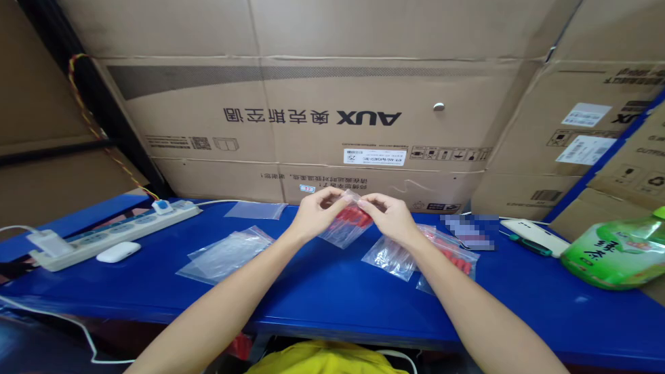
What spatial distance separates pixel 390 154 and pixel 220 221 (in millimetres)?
483

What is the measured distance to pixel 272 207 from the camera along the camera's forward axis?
62.2cm

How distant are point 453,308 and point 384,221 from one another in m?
0.181

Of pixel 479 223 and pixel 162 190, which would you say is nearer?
pixel 479 223

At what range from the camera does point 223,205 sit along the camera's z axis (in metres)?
0.647

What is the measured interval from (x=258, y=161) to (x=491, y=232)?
2.099 feet

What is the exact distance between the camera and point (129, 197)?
27.03 inches

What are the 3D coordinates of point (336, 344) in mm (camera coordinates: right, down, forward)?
(8, 387, 366)

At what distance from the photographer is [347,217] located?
1.340 feet

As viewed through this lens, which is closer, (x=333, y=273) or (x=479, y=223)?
(x=333, y=273)

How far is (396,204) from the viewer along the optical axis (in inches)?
14.28

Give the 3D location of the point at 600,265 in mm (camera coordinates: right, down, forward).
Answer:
(472, 182, 348)

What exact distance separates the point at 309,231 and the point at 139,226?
0.435 metres

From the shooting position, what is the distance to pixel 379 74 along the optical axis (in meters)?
0.429

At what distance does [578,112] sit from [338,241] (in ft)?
1.939

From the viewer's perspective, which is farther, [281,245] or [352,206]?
[352,206]

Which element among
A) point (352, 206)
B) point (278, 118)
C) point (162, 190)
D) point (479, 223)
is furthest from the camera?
point (162, 190)

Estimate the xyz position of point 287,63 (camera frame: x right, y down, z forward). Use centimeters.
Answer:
(-8.2, -30.1, 43.9)

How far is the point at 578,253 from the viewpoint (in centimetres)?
38.2

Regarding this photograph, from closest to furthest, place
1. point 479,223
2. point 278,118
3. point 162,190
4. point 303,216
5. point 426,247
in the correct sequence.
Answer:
point 426,247 → point 303,216 → point 278,118 → point 479,223 → point 162,190

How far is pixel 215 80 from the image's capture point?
0.476 meters

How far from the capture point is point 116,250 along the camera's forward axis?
17.30 inches

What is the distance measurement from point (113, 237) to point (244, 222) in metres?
0.262
